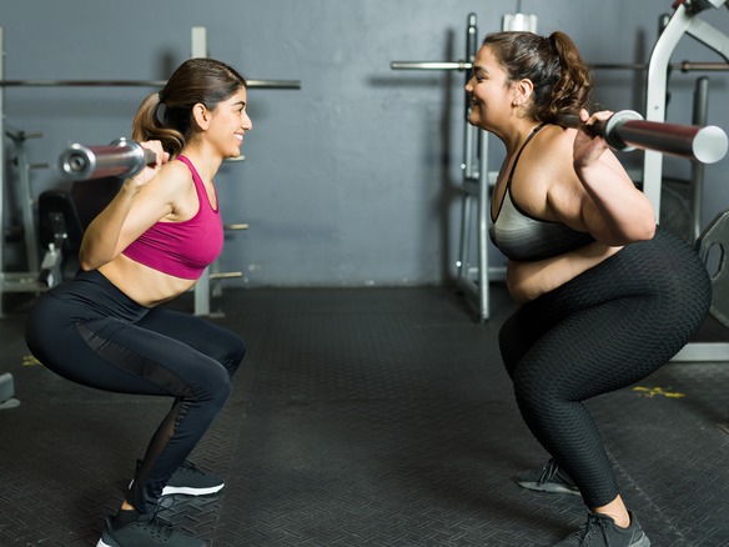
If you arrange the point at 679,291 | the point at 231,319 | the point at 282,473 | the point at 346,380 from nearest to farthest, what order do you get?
the point at 679,291, the point at 282,473, the point at 346,380, the point at 231,319

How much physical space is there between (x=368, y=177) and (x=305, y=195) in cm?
35

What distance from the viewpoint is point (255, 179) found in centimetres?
494

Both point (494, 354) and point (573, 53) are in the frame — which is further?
point (494, 354)

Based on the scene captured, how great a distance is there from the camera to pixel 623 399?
3.10m

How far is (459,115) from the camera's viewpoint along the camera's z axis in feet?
16.2

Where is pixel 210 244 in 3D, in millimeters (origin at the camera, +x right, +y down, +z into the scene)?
(-328, -63, 2044)

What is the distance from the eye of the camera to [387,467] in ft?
8.33

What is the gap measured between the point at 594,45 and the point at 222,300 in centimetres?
229

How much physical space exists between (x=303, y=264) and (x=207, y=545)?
3.06m

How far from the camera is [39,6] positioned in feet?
15.6

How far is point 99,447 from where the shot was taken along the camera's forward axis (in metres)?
2.70

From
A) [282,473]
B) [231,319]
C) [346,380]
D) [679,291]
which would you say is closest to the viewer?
[679,291]

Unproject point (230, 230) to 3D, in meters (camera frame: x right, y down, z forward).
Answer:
(-0.68, -0.22, 4.89)

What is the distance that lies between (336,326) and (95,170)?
2.92m

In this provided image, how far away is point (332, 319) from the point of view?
434 centimetres

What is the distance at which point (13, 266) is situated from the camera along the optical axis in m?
4.93

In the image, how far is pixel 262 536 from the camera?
2.13m

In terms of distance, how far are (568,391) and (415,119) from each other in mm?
3223

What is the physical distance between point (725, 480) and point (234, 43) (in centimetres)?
334

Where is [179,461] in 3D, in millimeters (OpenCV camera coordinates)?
(-382, 387, 1977)

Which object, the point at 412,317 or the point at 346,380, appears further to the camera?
the point at 412,317

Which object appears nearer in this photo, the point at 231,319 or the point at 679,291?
the point at 679,291
